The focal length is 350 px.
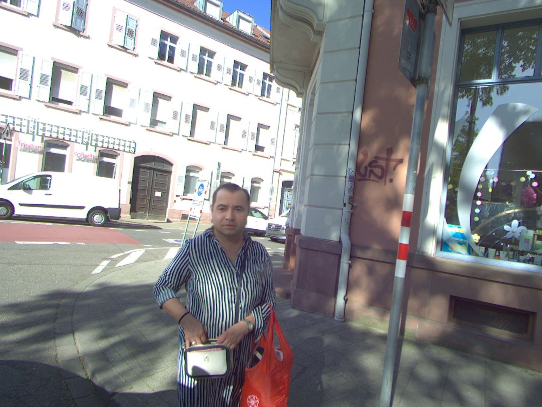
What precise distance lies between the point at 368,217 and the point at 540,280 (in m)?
1.82

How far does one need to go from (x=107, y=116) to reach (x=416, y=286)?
63.4ft

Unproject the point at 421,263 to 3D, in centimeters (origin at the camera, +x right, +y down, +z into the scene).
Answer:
(170, 65, 383)

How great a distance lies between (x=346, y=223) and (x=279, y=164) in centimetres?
2128

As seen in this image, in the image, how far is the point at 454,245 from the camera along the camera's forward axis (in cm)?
393

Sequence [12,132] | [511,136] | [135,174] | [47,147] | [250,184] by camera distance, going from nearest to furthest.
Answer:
[511,136] < [12,132] < [47,147] < [135,174] < [250,184]

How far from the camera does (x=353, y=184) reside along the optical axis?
4.30m

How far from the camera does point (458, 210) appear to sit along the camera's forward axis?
3.90 metres

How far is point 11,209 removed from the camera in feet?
41.8

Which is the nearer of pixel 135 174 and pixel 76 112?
pixel 76 112

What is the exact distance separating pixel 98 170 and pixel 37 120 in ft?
11.1

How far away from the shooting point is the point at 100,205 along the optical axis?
14118 millimetres

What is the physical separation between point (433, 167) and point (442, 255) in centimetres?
100

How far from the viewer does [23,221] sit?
13292mm

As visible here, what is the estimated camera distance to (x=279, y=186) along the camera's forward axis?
25562 mm

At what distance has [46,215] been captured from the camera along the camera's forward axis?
43.4ft

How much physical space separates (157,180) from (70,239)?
11210mm

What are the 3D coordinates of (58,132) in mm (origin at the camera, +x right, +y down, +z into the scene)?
(-10476, -3389, 17832)

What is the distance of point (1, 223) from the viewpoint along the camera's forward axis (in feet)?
38.5

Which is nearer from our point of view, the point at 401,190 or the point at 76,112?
the point at 401,190

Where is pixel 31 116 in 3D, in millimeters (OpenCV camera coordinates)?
(-11359, -3953, 17213)

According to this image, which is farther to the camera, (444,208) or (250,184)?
(250,184)

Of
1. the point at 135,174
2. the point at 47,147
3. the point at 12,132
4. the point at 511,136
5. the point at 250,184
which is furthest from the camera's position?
the point at 250,184
